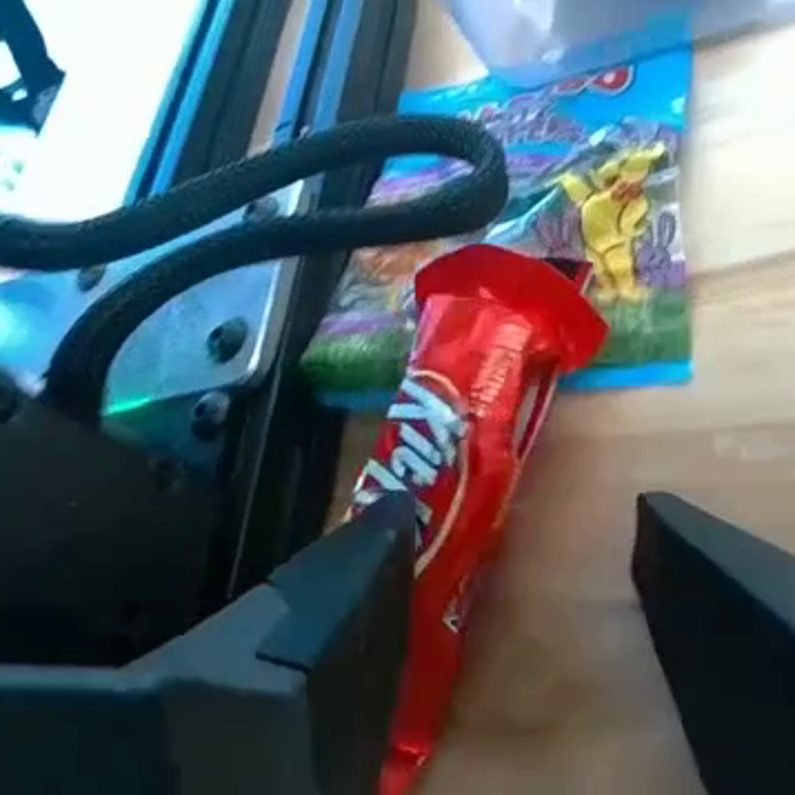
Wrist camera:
If the photo were a map with north at the top, would the blue-green packet @ (614,185) be south of the red candy bar @ (467,476)?
no
Suppose I flip the picture like a mirror. Where does the blue-green packet @ (614,185) land relative to the red candy bar @ (467,476): right or left?
left
If the blue-green packet @ (614,185) were pushed sideways toward the image's middle, would it go right or left?
left
